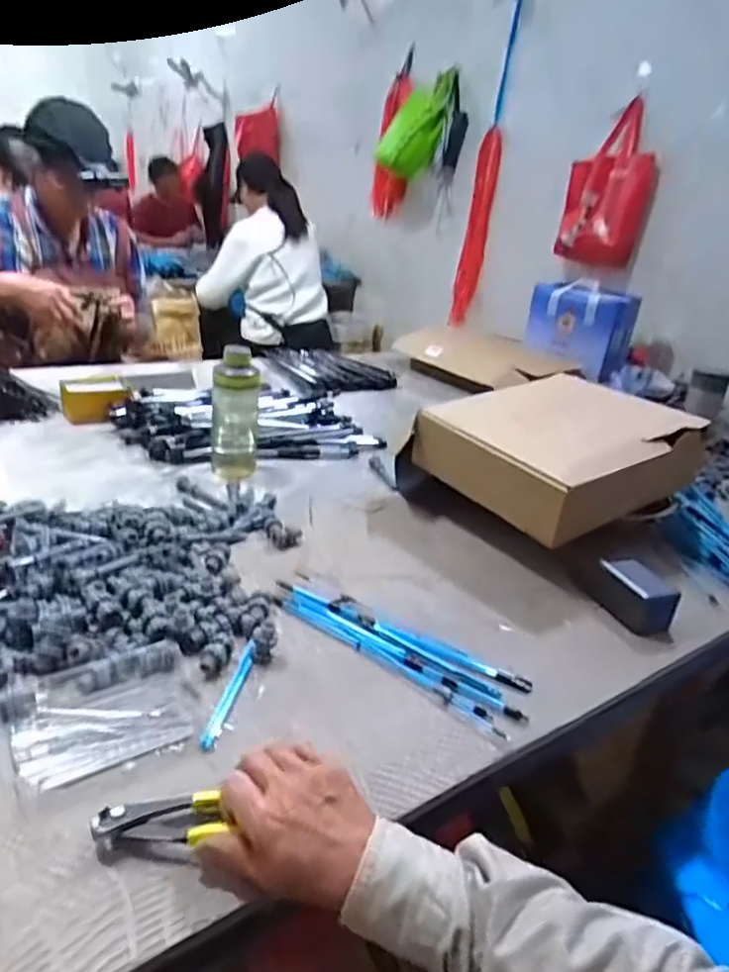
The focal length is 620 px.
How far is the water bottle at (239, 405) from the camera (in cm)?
91.7
